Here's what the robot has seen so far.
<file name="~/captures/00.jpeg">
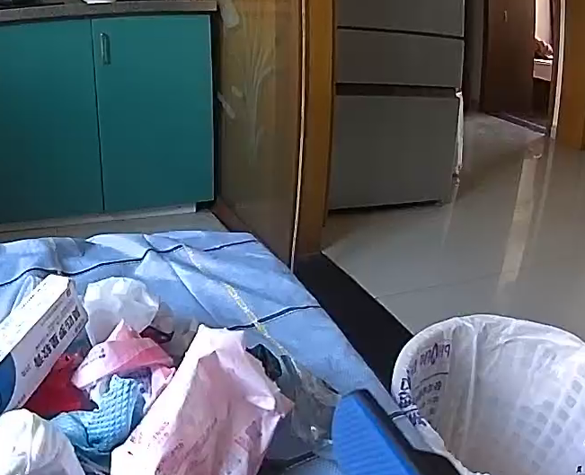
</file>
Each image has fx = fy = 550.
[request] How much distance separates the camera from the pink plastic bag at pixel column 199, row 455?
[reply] 1.0 ft
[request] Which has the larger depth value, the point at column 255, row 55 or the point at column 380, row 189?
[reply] The point at column 380, row 189
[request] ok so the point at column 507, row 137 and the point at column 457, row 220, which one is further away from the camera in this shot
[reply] The point at column 507, row 137
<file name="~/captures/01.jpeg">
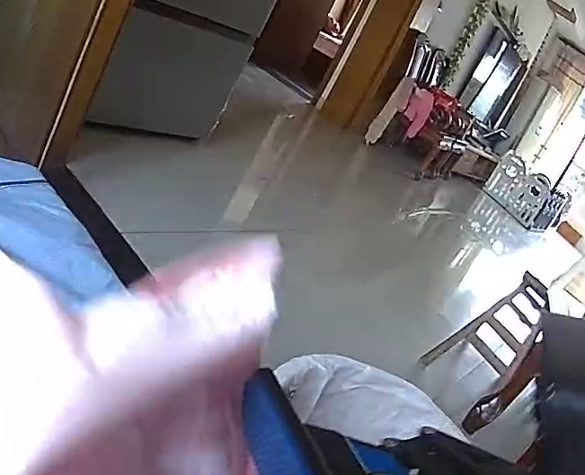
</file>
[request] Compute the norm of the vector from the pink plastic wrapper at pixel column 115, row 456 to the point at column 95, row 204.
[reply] 4.7 ft
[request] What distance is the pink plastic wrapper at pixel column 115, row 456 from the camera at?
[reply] 0.3 ft
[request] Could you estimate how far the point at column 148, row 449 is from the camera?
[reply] 0.3 ft
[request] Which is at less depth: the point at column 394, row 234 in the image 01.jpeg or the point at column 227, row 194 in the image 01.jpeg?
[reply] The point at column 227, row 194 in the image 01.jpeg
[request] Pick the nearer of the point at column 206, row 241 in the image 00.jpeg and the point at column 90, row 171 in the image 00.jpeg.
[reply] The point at column 206, row 241 in the image 00.jpeg
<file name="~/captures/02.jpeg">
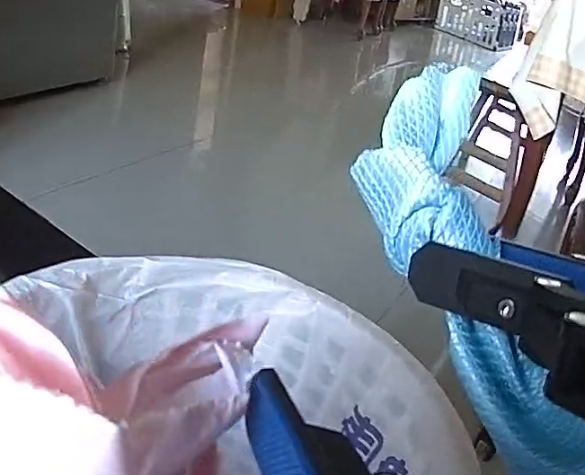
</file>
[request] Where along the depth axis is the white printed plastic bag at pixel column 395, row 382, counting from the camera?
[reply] 1.0 ft
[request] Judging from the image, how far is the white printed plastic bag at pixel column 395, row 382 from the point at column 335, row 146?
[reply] 5.6 ft
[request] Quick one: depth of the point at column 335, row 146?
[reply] 6.4 ft
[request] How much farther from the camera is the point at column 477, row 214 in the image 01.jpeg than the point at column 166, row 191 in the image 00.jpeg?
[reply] 8.8 ft
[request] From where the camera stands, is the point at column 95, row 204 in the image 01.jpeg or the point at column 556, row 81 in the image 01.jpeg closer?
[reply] The point at column 95, row 204 in the image 01.jpeg
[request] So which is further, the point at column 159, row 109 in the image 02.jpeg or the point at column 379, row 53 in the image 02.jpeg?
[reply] The point at column 379, row 53 in the image 02.jpeg
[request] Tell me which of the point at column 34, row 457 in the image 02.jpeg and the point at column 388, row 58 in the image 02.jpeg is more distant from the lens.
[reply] The point at column 388, row 58 in the image 02.jpeg
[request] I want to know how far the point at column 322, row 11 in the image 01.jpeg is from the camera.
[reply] 16.5 ft
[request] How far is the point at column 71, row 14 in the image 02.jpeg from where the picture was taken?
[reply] 5.6 ft
